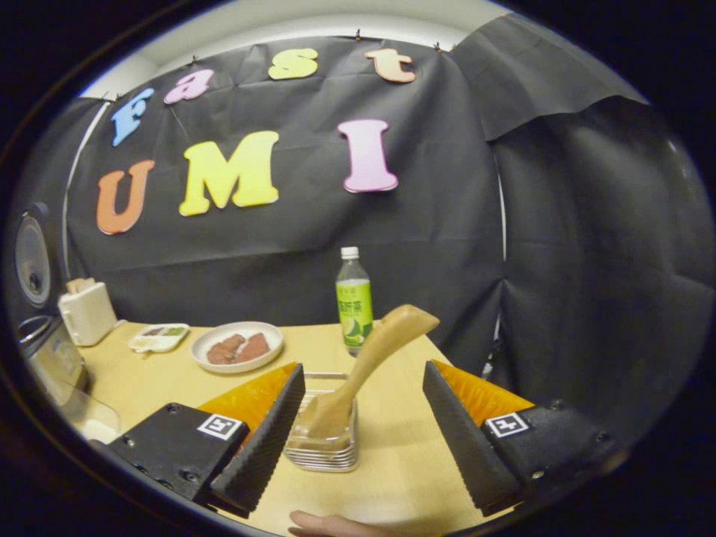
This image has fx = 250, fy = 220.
Q1. What's the as-the-crow-flies distance from the chopstick holder seen at (323, 442) to pixel (294, 378), in centimeters?
A1. ~9.8 centimetres

Q2. Need the closer of pixel (447, 306) and the chopstick holder seen at (323, 442) to the camera.
A2. the chopstick holder seen at (323, 442)

Q3. For this image, is pixel (371, 453) less than 9.9 centimetres away from the camera? (yes/no)
A3. no

